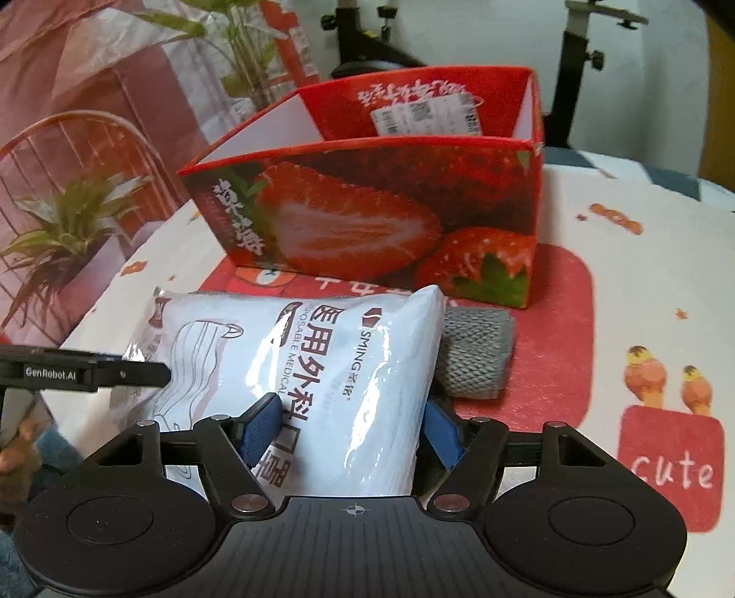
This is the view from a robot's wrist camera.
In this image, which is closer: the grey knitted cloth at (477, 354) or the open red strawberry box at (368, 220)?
It's the grey knitted cloth.

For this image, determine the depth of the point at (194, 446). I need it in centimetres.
It's roughly 8.2 centimetres from the lens.

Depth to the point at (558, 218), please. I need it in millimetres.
275 millimetres.

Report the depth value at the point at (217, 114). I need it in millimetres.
The depth is 557 millimetres.

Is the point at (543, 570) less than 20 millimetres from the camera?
Nope.

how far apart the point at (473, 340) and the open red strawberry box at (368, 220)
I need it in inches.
Just about 4.2 inches.

